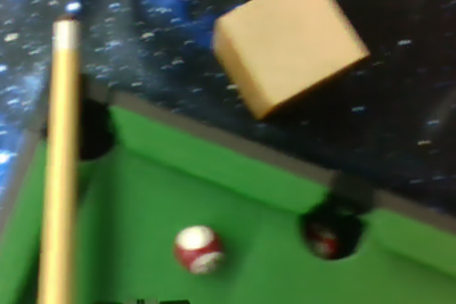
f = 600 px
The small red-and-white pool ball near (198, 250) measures 2.6 centimetres across.
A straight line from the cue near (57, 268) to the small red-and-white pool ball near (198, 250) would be 7.0 centimetres long.
